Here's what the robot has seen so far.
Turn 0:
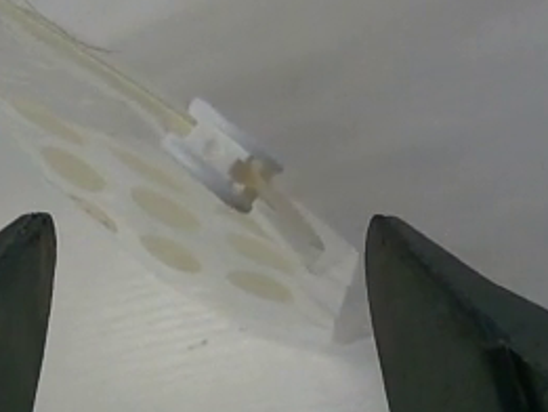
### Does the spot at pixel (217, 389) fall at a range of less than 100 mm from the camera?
No

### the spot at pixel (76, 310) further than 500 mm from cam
No

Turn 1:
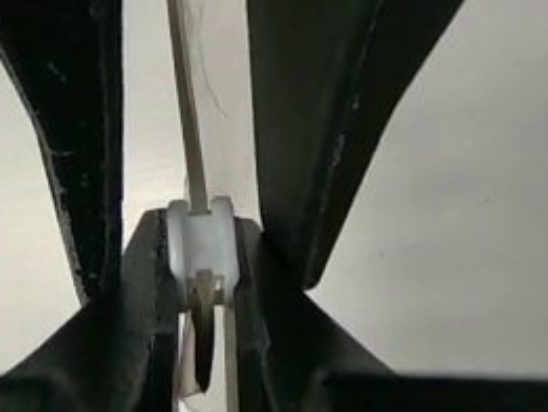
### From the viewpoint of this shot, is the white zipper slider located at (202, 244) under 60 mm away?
No

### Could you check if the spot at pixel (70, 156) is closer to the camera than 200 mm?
Yes

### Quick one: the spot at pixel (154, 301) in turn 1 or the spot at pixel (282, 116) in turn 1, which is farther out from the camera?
The spot at pixel (282, 116) in turn 1

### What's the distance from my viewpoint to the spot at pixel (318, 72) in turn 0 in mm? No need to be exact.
332 mm

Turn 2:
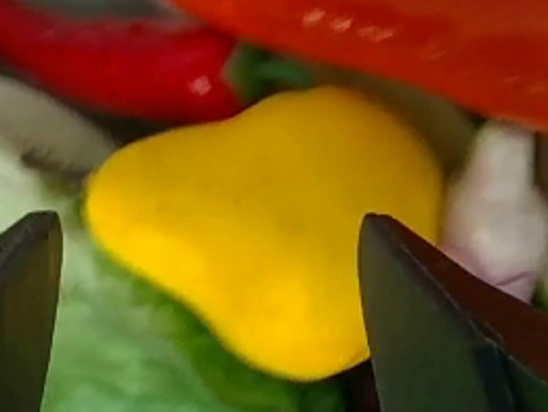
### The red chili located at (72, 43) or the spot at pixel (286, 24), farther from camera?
The red chili located at (72, 43)

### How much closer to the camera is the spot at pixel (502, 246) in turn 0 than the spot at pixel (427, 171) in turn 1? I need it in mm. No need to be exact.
99 mm

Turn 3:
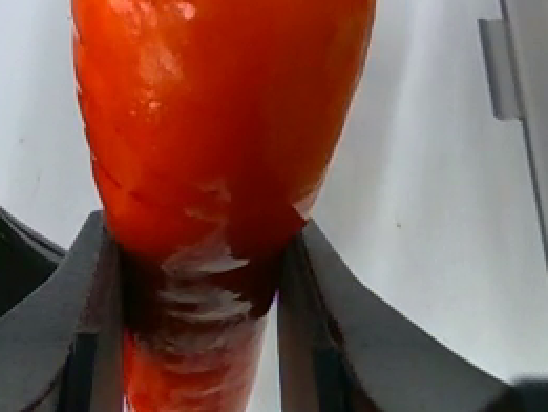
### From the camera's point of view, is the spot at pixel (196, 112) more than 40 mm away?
Yes

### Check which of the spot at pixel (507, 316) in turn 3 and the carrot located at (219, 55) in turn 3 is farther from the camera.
The spot at pixel (507, 316) in turn 3

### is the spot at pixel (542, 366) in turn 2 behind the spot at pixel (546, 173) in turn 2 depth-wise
No

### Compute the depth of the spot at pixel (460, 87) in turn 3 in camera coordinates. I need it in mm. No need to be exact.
366 mm

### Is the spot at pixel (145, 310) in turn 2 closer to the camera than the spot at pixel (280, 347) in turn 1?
No

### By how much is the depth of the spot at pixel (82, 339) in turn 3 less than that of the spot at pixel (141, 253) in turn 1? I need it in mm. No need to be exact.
32 mm

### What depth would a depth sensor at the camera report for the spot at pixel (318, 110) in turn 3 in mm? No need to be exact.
106 mm

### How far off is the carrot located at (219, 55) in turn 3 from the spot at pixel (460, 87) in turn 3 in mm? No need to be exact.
289 mm

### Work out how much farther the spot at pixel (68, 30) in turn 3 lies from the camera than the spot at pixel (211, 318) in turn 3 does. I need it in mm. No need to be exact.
355 mm

